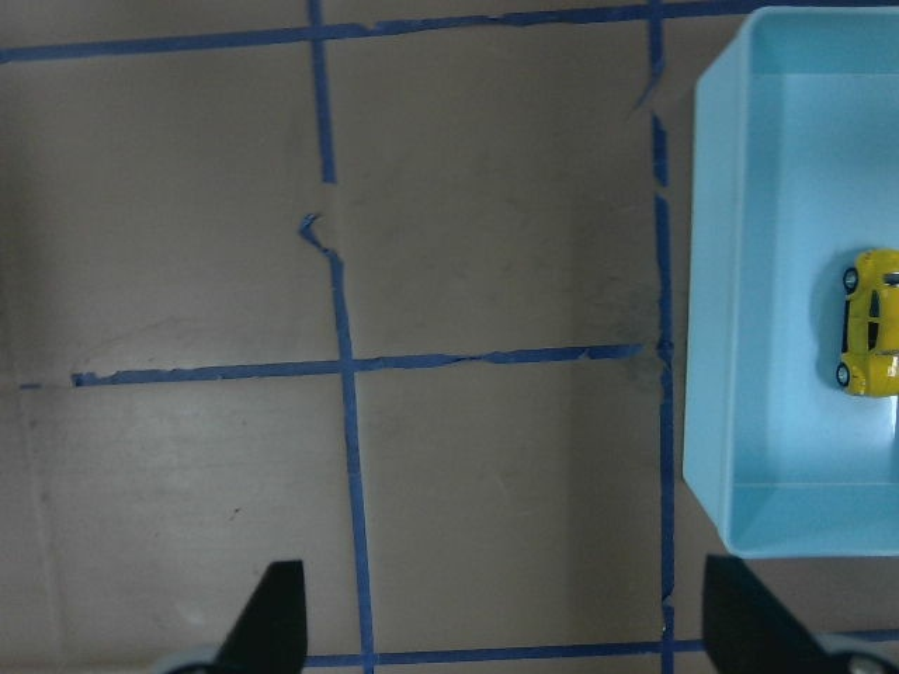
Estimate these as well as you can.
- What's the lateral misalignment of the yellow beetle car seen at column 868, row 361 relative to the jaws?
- It's 278 millimetres right.
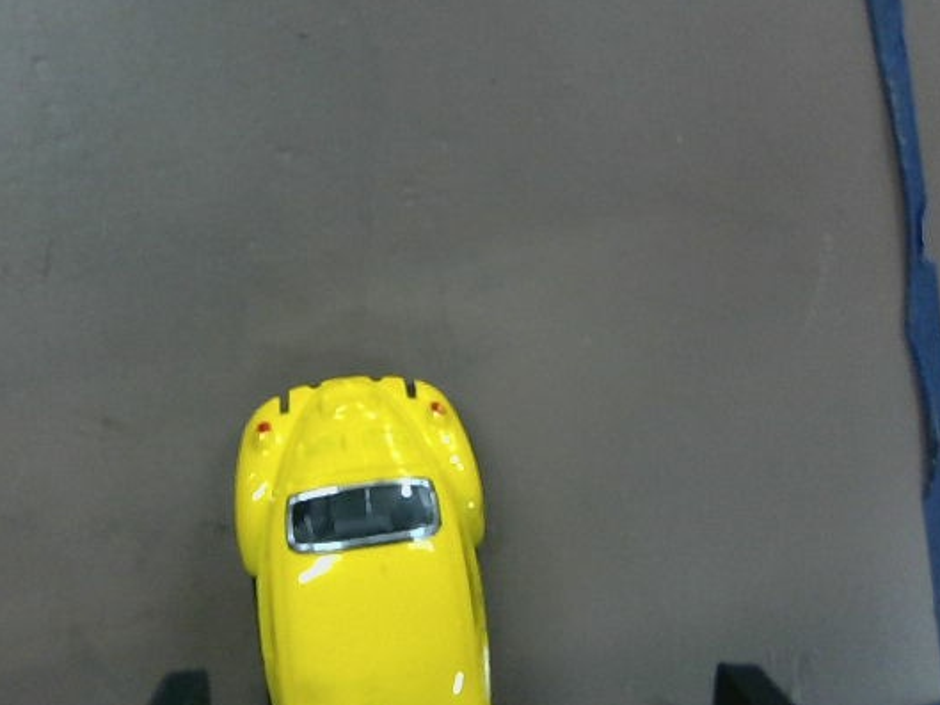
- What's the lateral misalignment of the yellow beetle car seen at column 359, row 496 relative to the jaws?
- It's 18 millimetres left.
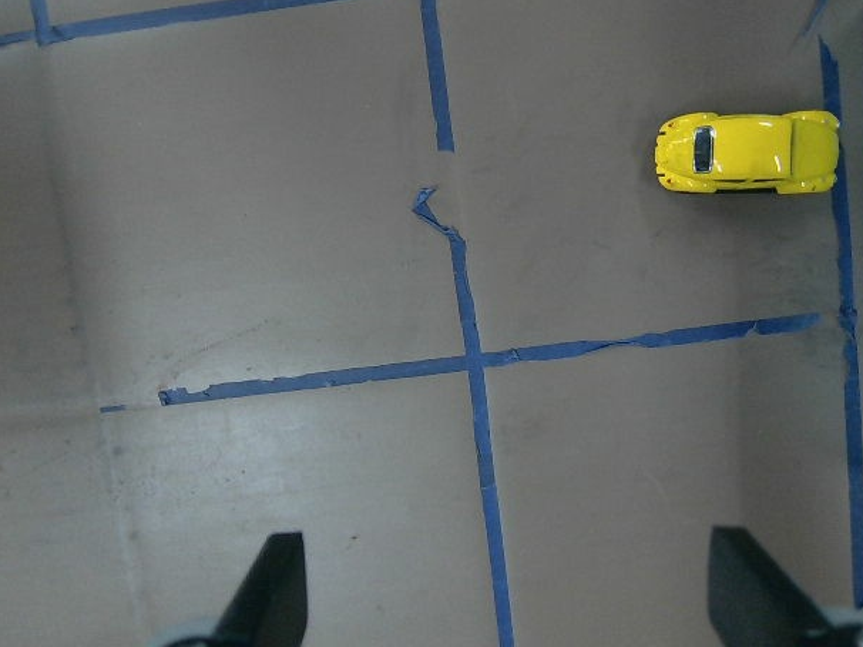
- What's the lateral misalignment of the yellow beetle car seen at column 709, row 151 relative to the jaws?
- It's 132 millimetres right.
